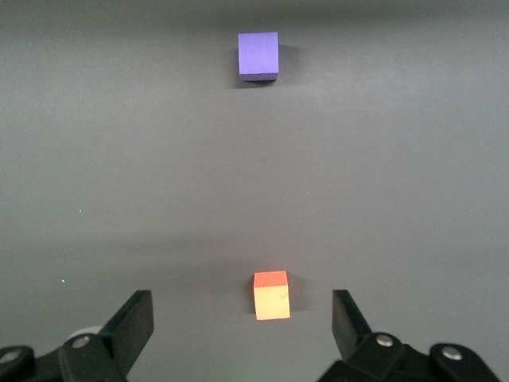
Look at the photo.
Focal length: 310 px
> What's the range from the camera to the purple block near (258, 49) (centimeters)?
Around 47.4cm.
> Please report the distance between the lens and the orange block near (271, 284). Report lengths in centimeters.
Estimated at 55.5cm.
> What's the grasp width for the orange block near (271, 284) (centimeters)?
Probably around 6.0cm.
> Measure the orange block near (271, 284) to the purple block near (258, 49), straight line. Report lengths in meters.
About 0.396m apart.
